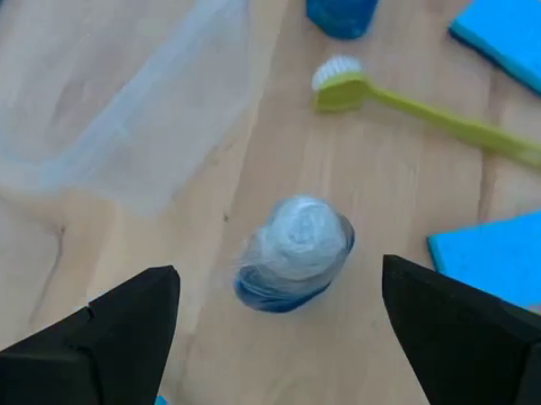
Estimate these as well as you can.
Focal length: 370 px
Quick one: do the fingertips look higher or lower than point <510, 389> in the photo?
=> higher
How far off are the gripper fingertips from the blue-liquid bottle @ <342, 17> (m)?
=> 0.284
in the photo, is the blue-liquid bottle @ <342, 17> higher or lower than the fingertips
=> higher
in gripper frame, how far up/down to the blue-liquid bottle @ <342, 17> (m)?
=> up: 0.102
